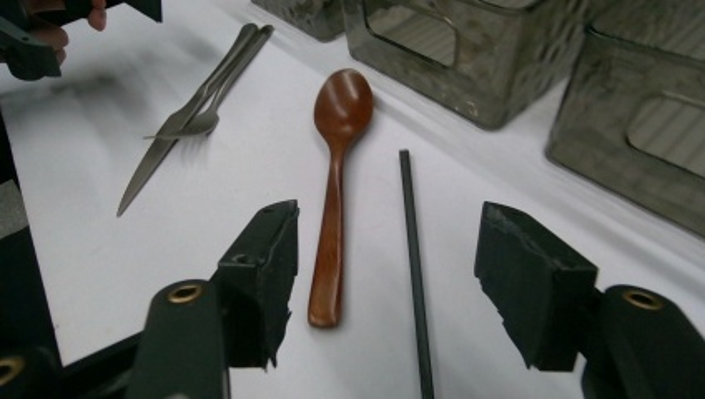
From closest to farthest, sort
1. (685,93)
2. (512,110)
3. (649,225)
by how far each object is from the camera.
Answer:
(685,93) < (649,225) < (512,110)

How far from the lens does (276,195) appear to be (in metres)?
0.223

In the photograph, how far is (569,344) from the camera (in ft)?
0.239

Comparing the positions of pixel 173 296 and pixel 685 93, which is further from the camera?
pixel 685 93

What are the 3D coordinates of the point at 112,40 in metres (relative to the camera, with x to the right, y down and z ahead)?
(-0.266, -0.176, 0.397)

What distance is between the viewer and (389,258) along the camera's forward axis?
0.607 ft

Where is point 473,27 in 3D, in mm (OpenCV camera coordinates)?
(64, -92, 192)

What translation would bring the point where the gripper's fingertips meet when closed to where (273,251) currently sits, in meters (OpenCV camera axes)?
(-0.025, 0.004, -0.037)

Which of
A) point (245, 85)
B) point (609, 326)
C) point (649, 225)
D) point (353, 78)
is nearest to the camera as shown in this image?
point (609, 326)

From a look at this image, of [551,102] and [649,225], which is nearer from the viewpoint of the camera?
[649,225]

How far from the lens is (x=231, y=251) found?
7.4 cm

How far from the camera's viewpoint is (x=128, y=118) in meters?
0.299

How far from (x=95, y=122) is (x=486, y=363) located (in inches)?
13.36

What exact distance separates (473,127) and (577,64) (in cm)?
7.5

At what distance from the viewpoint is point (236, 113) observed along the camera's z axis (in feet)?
0.920

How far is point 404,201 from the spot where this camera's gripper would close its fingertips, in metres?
0.094

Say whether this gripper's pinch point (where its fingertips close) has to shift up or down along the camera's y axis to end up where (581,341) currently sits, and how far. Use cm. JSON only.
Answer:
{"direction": "down", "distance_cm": 2.2}

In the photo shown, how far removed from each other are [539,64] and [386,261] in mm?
147

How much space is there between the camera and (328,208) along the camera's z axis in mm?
199

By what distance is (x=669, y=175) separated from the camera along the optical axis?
0.161 m

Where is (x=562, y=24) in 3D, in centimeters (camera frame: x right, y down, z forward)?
(11.7, -9.7, 19.9)

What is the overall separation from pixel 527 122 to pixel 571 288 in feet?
0.614

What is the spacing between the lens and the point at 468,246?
0.182 m

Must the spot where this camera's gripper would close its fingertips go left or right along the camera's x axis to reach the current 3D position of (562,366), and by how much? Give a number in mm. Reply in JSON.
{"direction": "right", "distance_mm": 35}

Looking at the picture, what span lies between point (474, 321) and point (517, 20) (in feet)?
0.468

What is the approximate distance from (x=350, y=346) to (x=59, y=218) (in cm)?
21.5

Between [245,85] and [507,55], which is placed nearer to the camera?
[507,55]
